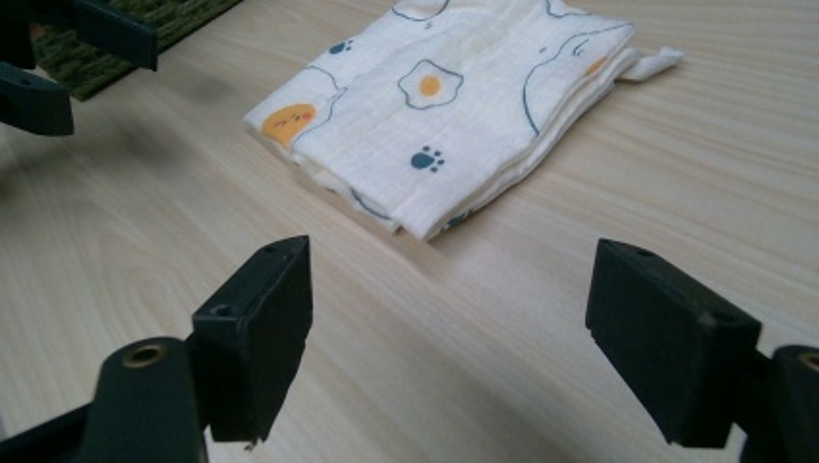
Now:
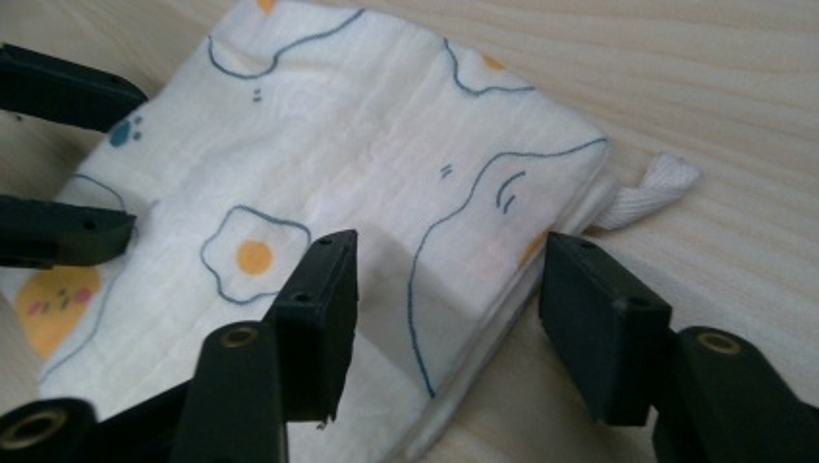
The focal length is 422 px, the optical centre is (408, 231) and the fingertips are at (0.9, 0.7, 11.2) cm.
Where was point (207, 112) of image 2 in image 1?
[395, 35]
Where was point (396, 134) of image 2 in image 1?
[514, 37]
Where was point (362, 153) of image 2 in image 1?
[494, 43]
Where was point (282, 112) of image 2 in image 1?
[450, 24]
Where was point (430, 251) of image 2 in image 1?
[536, 74]
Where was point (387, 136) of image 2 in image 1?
[508, 37]
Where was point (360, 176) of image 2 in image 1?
[492, 53]
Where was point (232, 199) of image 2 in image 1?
[421, 56]
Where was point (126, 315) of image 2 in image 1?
[348, 111]
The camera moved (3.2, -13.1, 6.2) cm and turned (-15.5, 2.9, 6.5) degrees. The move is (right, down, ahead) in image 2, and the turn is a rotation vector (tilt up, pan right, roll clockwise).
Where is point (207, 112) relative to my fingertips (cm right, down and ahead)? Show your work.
Same point in image 1: (395, 35)
Lens distortion: small
With the camera's turn undone = (395, 35) rotated by (15.5, -2.9, -6.5) degrees = (335, -125)
Parallax in y = -125 − 112 = -237 px
Pixels from centre = -125 − 231 = -356 px
Depth = (focal length × move down − pixels from centre × move ahead) ÷ parallax = (422 × (-13.1) − (-356) × 6.2) ÷ (-237) = (-5528.2 − (-2207.2)) ÷ (-237) = -3321 ÷ (-237) = 14.0 cm
Right of the camera = (x − centre x) × depth ÷ focal length = (207 − 408) × 14.0 ÷ 422 = -6.7 cm
Down from the camera = (y − centre y) × depth ÷ focal length = (112 − 231) × 14.0 ÷ 422 = -3.9 cm
From the fingertips = (right, down, depth) − fingertips = (-6.7, -3.9, 14.0) − (0.9, 0.7, 11.2) = (-7.6, -4.6, 2.8) cm
Would closing now pinch that exact spot? no
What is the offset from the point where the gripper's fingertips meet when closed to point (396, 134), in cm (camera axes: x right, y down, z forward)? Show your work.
Same point in image 1: (514, 37)
Lens distortion: small
With the camera's turn undone = (514, 37) rotated by (15.5, -2.9, -6.5) degrees = (476, -134)
Parallax in y = -134 − 134 = -268 px
Pixels from centre = -134 − 231 = -365 px
Depth = (focal length × move down − pixels from centre × move ahead) ÷ parallax = (422 × (-13.1) − (-365) × 6.2) ÷ (-268) = (-5528.2 − (-2263)) ÷ (-268) = -3265.2 ÷ (-268) = 12.2 cm
Right of the camera = (x − centre x) × depth ÷ focal length = (396 − 408) × 12.2 ÷ 422 = -0.3 cm
Down from the camera = (y − centre y) × depth ÷ focal length = (134 − 231) × 12.2 ÷ 422 = -2.8 cm
From the fingertips = (right, down, depth) − fingertips = (-0.3, -2.8, 12.2) − (0.9, 0.7, 11.2) = (-1.2, -3.5, 1.0) cm
Would closing now pinch that exact spot? no
